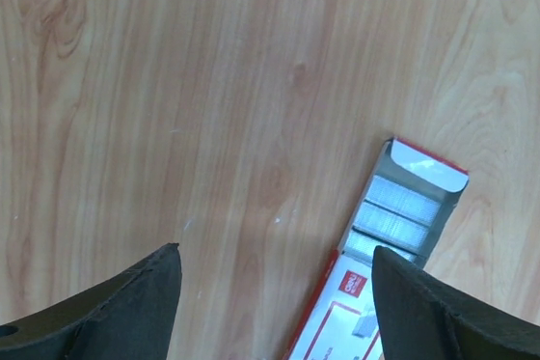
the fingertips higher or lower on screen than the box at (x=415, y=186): lower
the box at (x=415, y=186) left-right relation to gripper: right
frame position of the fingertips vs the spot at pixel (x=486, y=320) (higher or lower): higher
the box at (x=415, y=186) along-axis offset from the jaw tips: 4.2 cm
